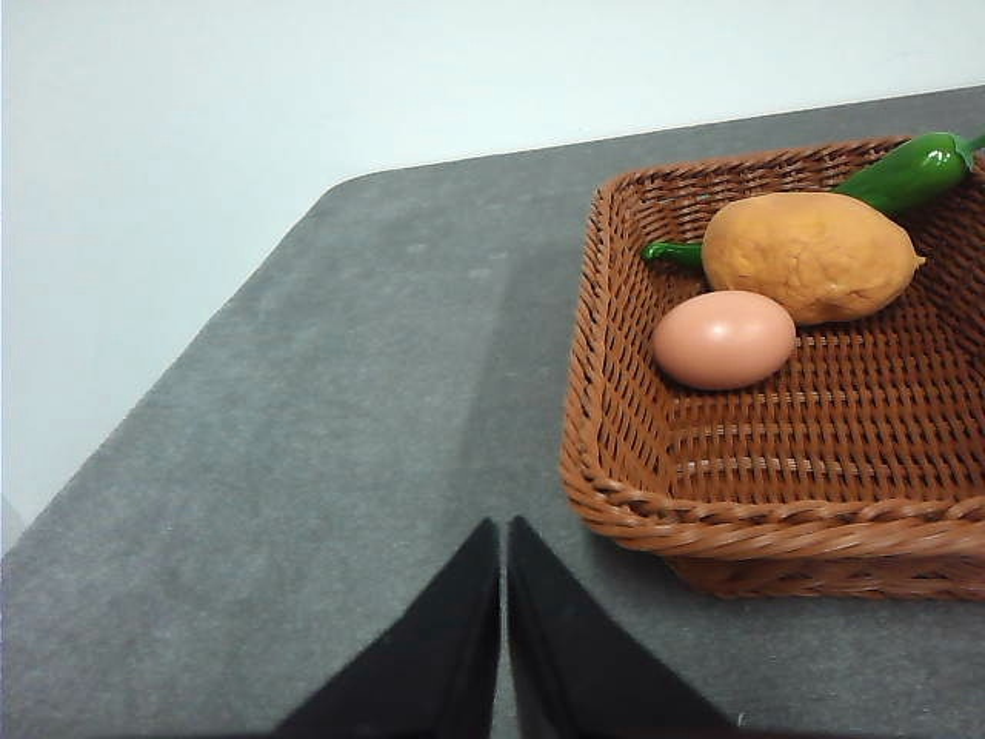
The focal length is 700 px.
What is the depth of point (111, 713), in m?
0.243
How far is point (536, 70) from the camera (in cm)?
67.3
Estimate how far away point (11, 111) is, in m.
0.733
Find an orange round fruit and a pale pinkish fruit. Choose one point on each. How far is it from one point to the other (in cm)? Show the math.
Orange round fruit: pixel (811, 254), depth ≈ 30.7 cm
Pale pinkish fruit: pixel (724, 339), depth ≈ 29.2 cm
Gap across the image ≈ 5.7 cm
Depth gap = 30.7 − 29.2 = 1.5 cm
Total distance = √(gap across the image² + depth gap²) = √(5.7² + 1.5²) = 5.9 cm
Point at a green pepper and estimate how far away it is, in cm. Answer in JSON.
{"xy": [911, 170], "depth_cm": 34.3}
